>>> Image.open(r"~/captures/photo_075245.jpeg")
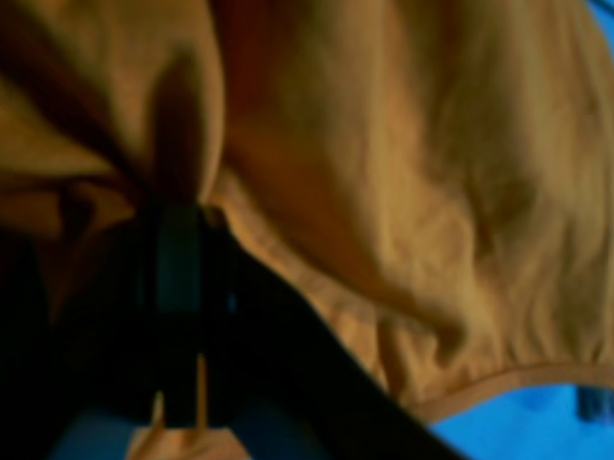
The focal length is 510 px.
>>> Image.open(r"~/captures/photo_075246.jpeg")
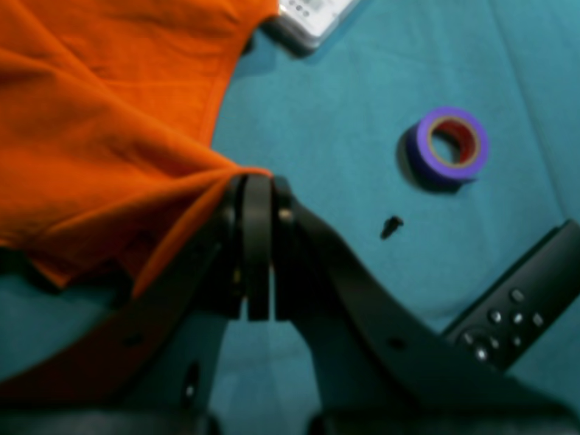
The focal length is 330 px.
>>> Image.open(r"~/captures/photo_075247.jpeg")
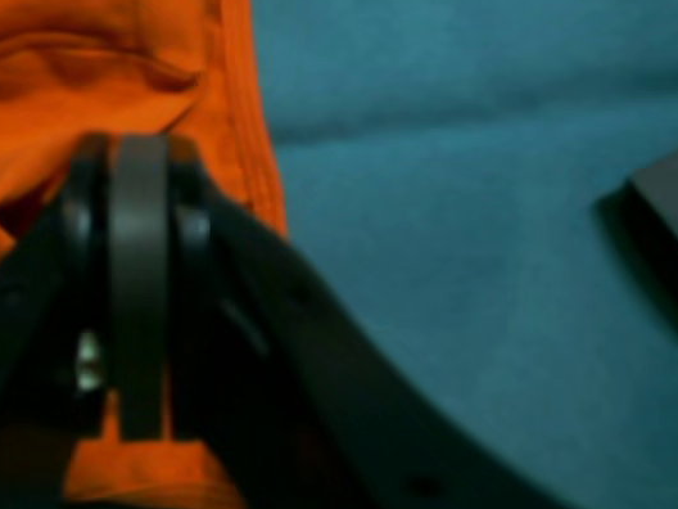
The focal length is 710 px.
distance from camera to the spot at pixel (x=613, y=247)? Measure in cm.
Around 19.8 centimeters.
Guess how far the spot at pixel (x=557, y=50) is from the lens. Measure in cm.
Around 20.4 centimeters.
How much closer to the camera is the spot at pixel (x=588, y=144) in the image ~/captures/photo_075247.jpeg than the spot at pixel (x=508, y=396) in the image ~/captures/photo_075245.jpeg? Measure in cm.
6.0 centimeters.
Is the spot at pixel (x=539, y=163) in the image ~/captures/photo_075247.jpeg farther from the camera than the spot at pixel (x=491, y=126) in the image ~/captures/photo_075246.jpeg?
No.
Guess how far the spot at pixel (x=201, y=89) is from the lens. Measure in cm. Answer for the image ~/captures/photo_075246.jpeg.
Around 21.5 centimeters.
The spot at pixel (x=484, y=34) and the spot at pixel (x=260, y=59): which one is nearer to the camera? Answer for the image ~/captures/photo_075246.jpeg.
The spot at pixel (x=260, y=59).
